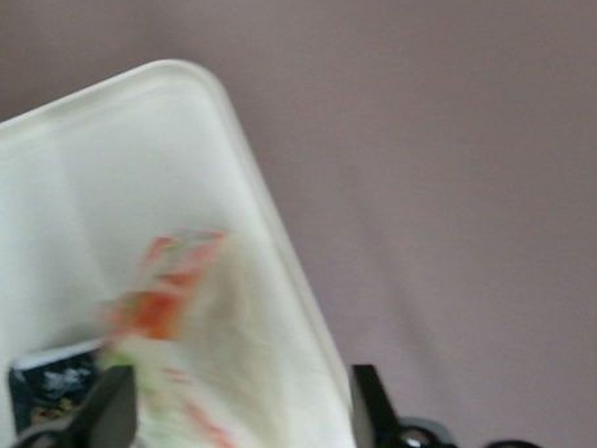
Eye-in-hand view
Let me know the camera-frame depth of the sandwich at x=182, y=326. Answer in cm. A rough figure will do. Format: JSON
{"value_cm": 26}

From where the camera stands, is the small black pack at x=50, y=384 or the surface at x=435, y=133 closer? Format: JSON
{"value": "small black pack at x=50, y=384"}

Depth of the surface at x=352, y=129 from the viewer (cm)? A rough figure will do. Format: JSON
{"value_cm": 30}

